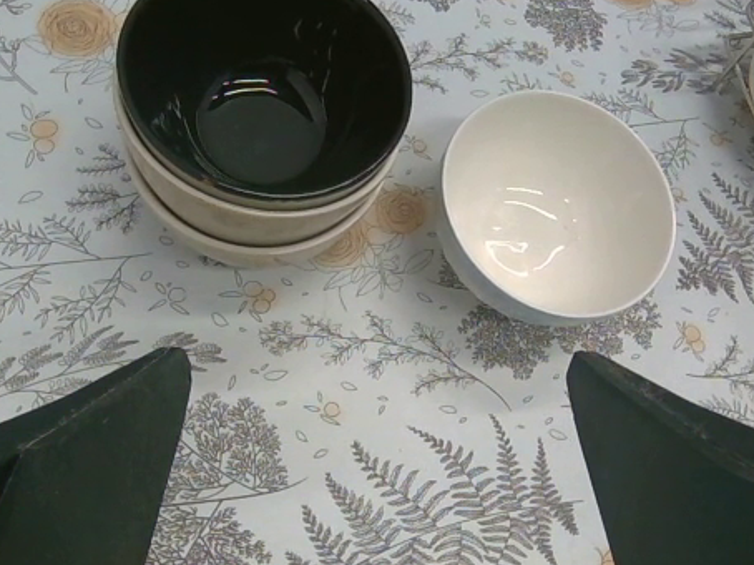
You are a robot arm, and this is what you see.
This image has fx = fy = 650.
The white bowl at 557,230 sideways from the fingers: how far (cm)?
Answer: The off-center distance of the white bowl at 557,230 from the gripper centerline is 9.2 cm to the right.
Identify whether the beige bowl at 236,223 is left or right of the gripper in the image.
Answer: For alignment with the beige bowl at 236,223, the direction of travel is left.
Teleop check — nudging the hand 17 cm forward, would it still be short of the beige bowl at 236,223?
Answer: Nope.
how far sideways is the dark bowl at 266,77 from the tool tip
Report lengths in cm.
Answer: To be in line with the dark bowl at 266,77, the fingertips should slide 5.2 cm to the left.
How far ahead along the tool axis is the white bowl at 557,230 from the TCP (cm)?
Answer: The fingertips would draw level with the white bowl at 557,230 after a forward move of 16.2 cm.
